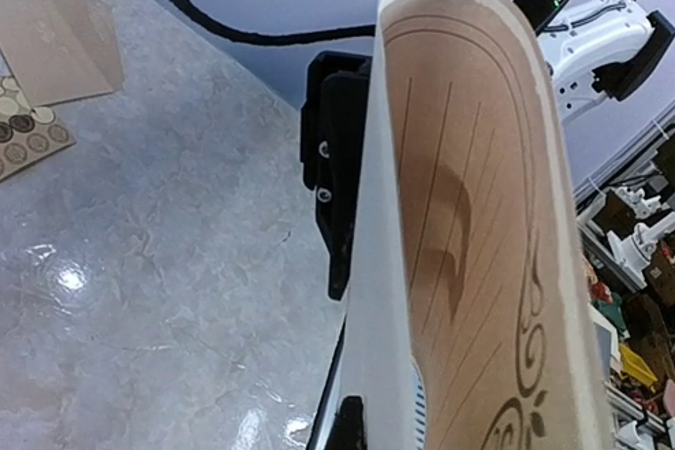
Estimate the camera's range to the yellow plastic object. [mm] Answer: 2372 millimeters
